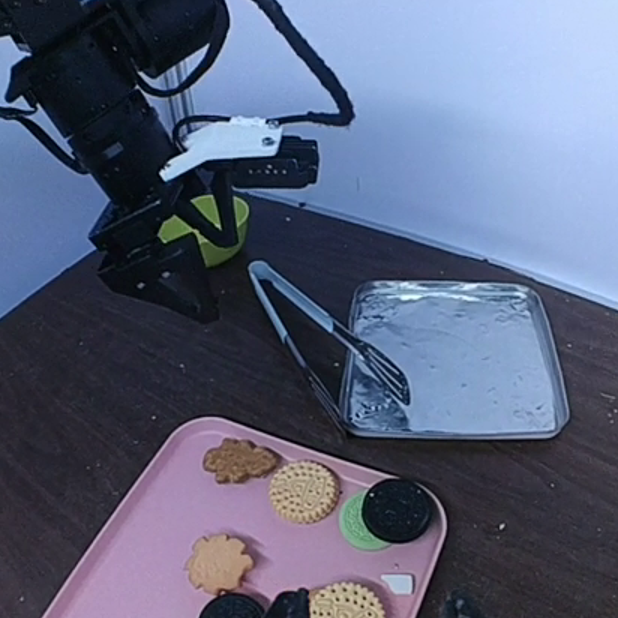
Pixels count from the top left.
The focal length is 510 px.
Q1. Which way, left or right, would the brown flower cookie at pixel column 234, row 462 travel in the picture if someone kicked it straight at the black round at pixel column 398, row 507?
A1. right

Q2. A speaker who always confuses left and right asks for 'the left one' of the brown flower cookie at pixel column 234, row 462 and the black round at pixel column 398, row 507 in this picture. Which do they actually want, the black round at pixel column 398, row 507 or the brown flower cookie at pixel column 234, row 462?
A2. the black round

